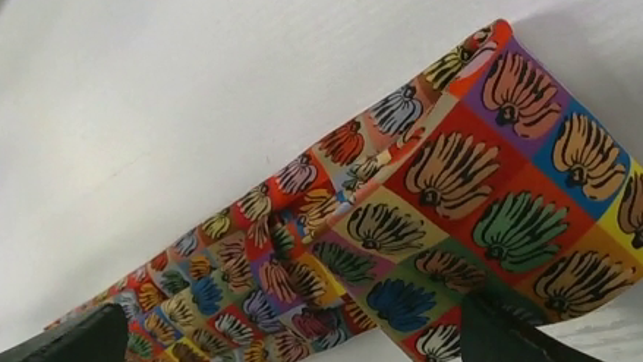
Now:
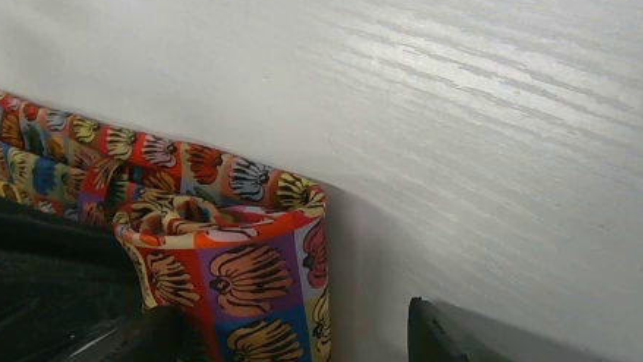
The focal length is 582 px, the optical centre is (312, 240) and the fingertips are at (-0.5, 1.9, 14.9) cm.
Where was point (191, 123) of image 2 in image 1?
[309, 129]
